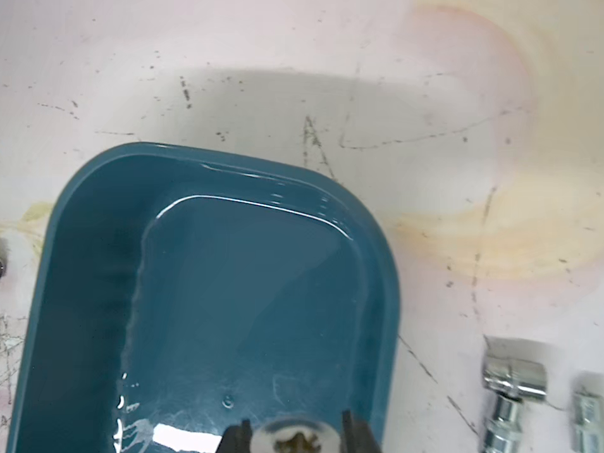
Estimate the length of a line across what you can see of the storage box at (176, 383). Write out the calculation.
Physical size ≈ 16.5 cm
Endpoints: (22, 358), (386, 418)
Apparent size = √((386 - 22)² + (418 - 358)²) = 369 px
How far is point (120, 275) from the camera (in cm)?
24.1
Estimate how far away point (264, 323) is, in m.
0.24
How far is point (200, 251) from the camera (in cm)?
25.0
